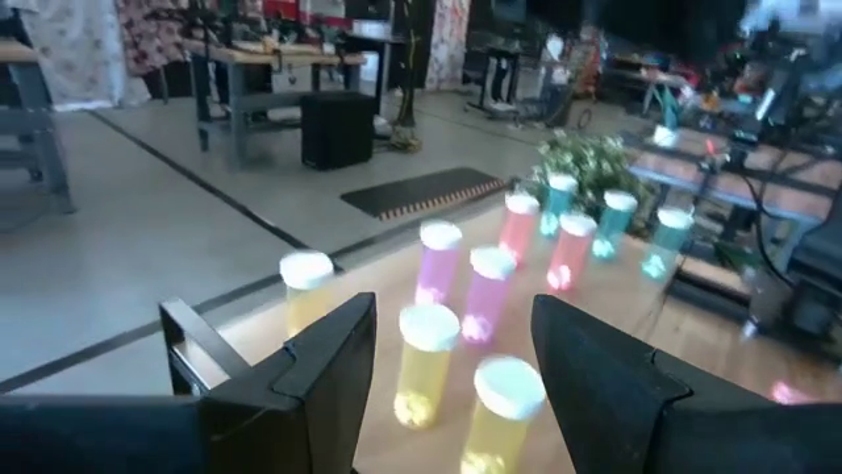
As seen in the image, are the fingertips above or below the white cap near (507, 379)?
Above.
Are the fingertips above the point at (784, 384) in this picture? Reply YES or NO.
YES.
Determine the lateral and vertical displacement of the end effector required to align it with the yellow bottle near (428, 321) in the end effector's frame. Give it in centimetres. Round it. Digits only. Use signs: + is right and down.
-1, 4
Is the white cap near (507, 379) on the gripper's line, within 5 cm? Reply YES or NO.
NO.
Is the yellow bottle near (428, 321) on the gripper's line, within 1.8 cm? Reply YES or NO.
NO.
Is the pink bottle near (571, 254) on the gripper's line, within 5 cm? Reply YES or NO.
NO.
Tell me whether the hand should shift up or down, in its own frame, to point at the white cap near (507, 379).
down
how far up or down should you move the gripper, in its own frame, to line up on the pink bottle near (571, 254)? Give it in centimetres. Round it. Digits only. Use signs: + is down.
7
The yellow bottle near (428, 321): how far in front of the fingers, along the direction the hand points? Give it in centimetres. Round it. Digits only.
7
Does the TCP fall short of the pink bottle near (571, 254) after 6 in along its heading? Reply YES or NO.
YES.
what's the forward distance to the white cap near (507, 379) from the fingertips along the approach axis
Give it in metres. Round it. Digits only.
0.05
